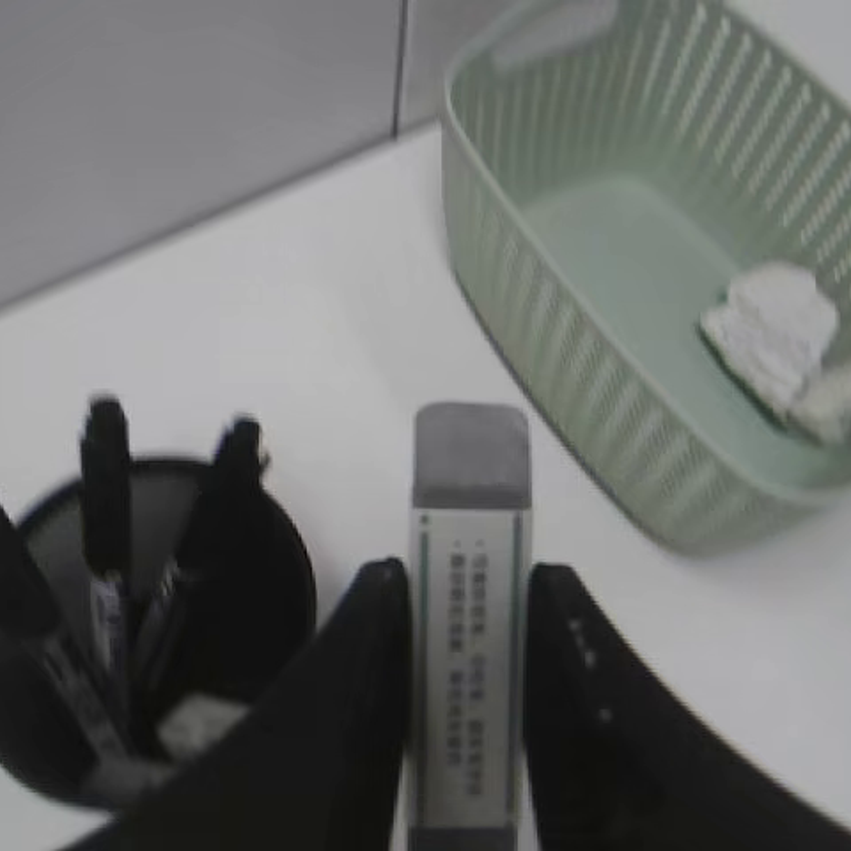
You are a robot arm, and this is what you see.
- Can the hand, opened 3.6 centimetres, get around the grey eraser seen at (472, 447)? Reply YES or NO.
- YES
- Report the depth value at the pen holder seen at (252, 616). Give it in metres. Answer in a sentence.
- The camera is separated from the pen holder seen at (252, 616) by 0.237 metres.
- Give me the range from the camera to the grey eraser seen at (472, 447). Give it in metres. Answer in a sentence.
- The distance from the camera to the grey eraser seen at (472, 447) is 0.113 metres.
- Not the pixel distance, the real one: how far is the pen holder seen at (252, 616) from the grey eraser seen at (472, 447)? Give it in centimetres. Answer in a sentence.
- The distance from the pen holder seen at (252, 616) to the grey eraser seen at (472, 447) is 14.7 centimetres.
